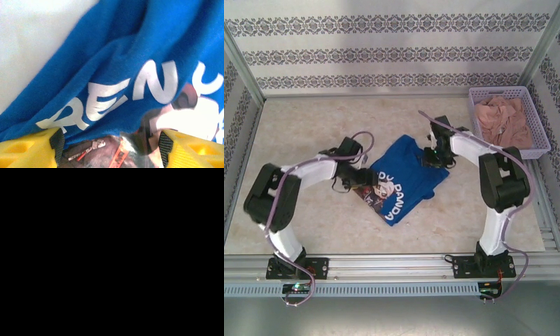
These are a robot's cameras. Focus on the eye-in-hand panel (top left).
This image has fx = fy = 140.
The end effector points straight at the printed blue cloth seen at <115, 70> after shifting 0.2 cm right and 4.7 cm up.
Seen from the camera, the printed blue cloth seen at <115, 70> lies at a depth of 7.4 cm.
